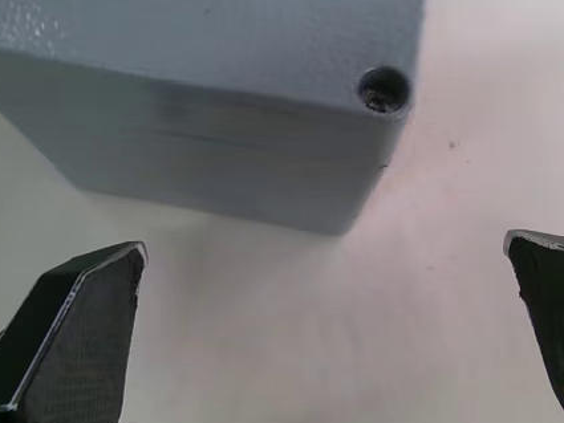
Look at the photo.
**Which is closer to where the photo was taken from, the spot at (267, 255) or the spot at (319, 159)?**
spot at (319, 159)

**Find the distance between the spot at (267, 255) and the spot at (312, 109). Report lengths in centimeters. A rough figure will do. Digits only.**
6

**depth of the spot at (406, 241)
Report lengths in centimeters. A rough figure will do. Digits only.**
14

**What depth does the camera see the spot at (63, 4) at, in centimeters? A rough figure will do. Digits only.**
8

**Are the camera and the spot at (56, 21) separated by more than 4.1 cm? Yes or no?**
Yes.

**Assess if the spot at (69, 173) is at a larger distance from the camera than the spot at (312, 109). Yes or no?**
Yes.

